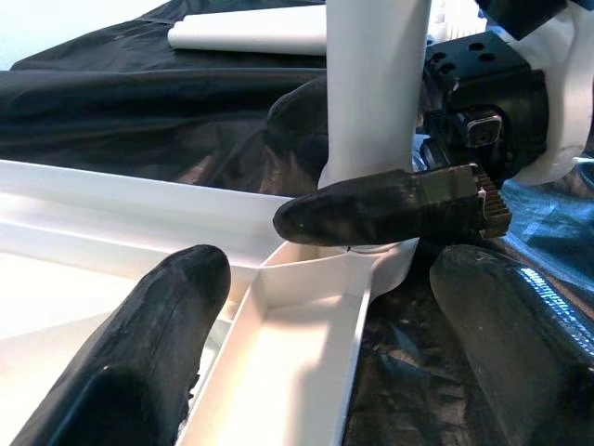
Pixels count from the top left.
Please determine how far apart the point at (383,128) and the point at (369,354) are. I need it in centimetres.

10cm.

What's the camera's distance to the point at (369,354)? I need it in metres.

0.17m.

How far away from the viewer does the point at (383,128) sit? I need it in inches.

5in.

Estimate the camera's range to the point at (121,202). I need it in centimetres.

21cm.

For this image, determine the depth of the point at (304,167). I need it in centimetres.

25cm.

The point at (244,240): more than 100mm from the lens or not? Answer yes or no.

Yes.

